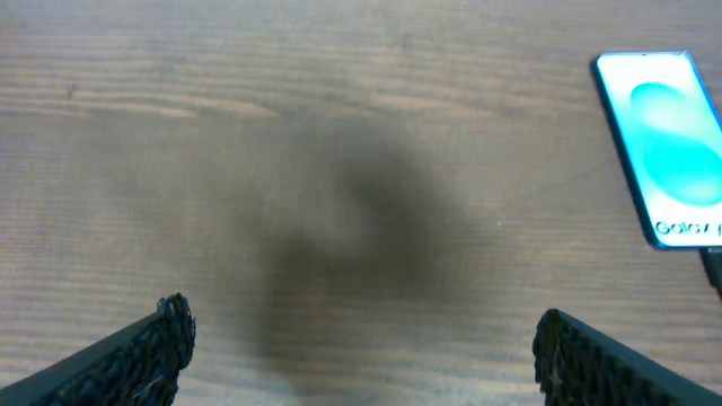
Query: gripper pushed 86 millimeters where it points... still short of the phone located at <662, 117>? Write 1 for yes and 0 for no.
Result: 1
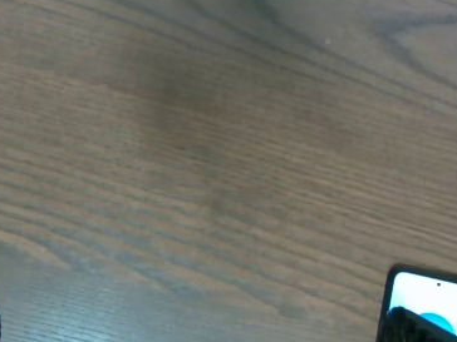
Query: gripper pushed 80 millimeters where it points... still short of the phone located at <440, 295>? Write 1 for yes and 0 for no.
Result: 1
